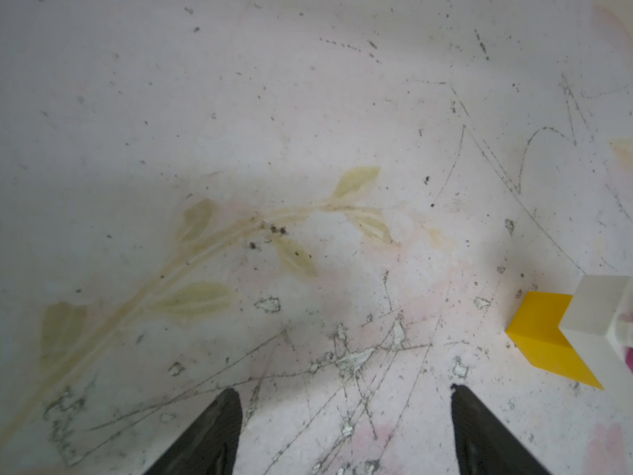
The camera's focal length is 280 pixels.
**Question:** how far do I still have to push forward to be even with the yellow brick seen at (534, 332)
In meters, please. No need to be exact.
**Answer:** 0.06 m

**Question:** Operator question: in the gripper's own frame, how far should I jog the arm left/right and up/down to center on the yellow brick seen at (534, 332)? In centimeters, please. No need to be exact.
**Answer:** right by 10 cm, down by 2 cm

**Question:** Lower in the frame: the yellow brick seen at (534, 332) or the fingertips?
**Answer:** the fingertips

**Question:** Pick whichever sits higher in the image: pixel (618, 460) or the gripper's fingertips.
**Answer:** the gripper's fingertips

